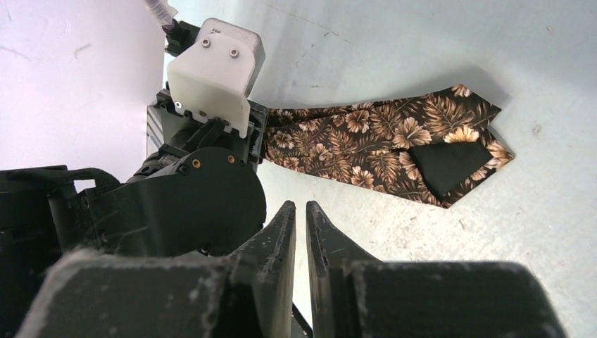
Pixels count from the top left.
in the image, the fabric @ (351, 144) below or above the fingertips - Above
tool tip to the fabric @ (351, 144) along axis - 10.1 centimetres
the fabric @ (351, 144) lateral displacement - Right: 4.4 centimetres
